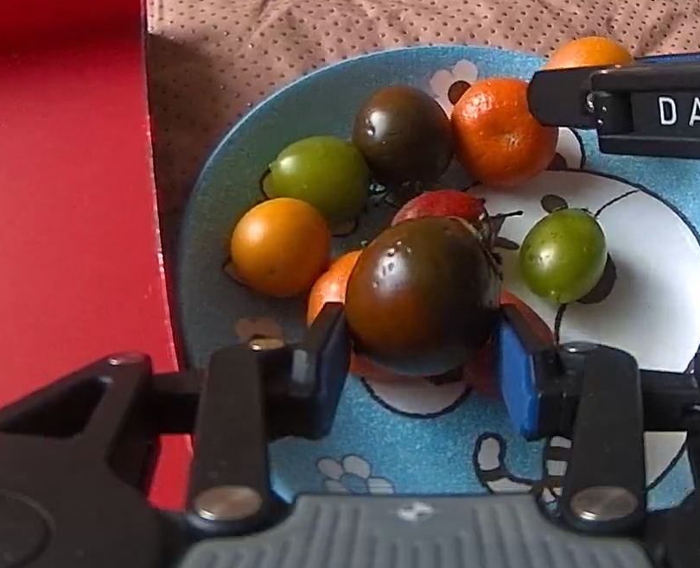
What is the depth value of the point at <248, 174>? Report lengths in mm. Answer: 213
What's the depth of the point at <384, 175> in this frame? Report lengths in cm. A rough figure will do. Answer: 22
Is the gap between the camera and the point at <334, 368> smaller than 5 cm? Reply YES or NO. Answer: NO
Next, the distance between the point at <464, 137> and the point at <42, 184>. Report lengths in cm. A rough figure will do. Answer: 16
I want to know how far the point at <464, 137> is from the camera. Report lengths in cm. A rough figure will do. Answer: 23
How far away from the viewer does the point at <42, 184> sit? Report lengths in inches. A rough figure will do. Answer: 9
